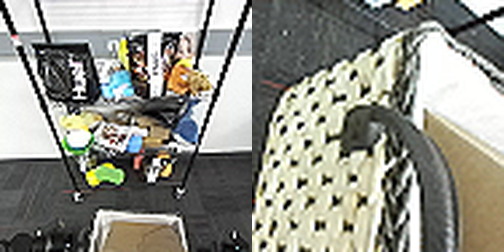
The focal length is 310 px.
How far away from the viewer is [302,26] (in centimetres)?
97.9

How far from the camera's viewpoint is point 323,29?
103.4cm

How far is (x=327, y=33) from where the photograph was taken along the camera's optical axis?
3.427 ft

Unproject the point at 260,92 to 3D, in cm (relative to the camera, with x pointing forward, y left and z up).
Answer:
(84.7, 32.0, 9.0)

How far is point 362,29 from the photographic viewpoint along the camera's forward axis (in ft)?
3.79

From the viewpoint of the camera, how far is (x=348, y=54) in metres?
1.09

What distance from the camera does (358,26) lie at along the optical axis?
45.15 inches

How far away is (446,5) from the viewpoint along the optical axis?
1.44 meters

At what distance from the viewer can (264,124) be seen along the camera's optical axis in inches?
33.09

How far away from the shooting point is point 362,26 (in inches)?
45.58

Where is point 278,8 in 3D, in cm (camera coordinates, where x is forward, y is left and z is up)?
(92.6, 29.3, 34.3)
